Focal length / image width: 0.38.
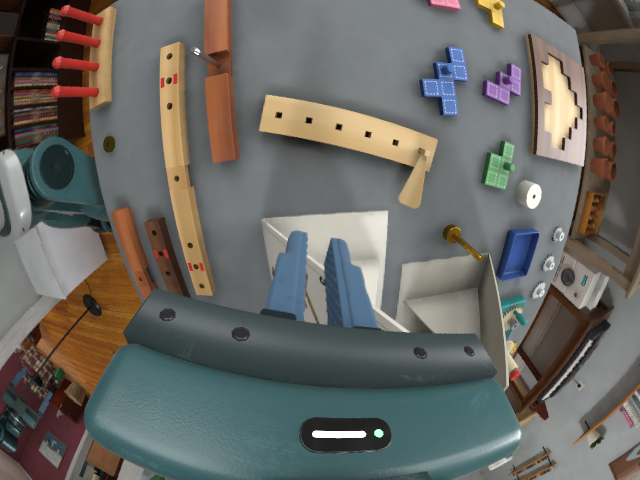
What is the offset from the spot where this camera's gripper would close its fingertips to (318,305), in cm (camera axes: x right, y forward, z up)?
(0.1, 10.0, -6.5)

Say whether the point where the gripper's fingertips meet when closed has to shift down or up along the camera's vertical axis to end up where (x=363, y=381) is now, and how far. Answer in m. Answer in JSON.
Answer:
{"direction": "down", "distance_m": 0.028}

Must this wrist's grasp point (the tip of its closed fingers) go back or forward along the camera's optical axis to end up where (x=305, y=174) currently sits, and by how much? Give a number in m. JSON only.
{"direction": "forward", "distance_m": 0.182}

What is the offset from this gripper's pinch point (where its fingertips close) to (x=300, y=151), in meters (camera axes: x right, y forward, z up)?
(-0.025, 0.168, 0.128)

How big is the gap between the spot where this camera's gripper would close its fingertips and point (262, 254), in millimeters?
251

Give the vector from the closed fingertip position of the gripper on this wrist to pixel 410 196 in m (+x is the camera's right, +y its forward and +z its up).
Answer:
(0.130, 0.169, 0.067)

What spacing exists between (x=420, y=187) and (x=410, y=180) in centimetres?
1.7

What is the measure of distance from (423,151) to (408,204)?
7.8 cm

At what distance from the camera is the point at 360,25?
241mm

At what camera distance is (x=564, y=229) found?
15.17 inches

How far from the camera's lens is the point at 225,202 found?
347mm

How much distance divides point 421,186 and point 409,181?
0.019m

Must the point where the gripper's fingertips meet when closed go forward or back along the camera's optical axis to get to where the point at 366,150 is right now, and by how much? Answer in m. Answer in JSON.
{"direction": "forward", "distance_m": 0.152}

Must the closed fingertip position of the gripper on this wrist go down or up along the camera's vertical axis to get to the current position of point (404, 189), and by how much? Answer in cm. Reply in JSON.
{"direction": "up", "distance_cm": 7.7}

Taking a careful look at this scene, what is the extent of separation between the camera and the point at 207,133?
0.302 meters

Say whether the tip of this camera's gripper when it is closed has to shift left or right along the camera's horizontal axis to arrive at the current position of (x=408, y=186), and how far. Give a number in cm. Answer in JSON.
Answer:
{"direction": "right", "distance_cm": 12.7}

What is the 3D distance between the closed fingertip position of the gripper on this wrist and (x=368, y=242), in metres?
0.240

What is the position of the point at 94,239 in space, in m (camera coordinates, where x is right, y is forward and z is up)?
(-1.427, 1.061, 0.003)

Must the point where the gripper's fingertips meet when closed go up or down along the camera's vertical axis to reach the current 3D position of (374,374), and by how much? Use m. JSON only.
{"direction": "down", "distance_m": 0.028}

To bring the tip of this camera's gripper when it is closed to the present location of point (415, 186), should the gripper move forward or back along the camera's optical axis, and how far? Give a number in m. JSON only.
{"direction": "forward", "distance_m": 0.161}
